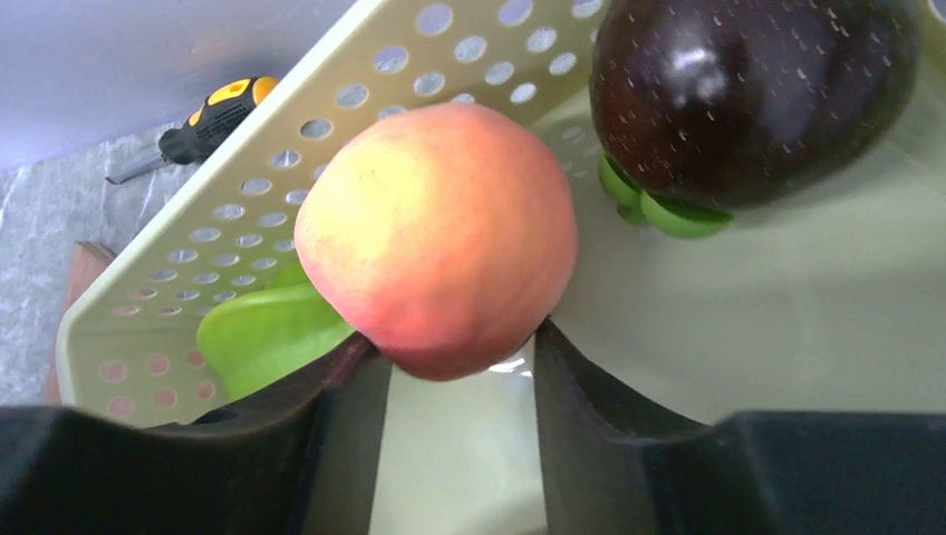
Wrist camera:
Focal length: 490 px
Query: With a tolerance of 40 mm, is the gripper pointed at the dark purple fruit?
Result: no
Query: Figure out whether the yellow-handled screwdriver lies left or right of the hand.
Result: left
Query: What advance is still needed to bring the fingertips level with the yellow-handled screwdriver?
Result: approximately 133 mm
